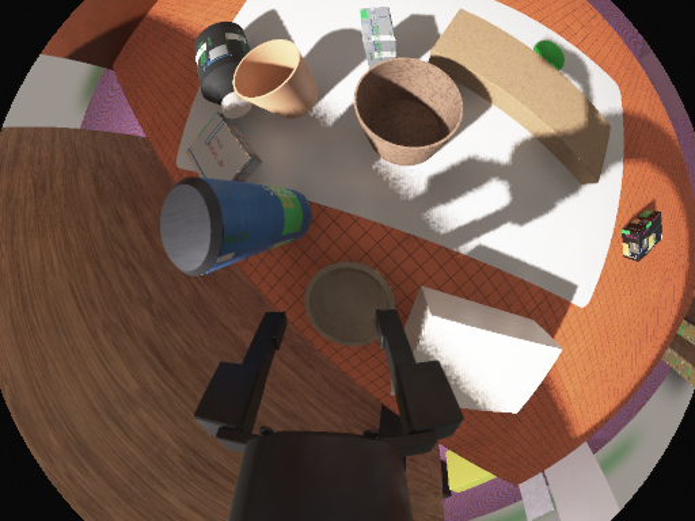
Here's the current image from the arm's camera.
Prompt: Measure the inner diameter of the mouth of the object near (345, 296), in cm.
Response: 7.6 cm

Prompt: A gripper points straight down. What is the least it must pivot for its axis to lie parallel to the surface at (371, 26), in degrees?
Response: 90°

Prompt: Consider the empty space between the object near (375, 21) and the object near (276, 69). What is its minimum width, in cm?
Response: 4.9 cm

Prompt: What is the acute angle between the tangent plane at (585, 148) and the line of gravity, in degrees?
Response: 90°

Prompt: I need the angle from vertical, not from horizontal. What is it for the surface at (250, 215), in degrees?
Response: 0°

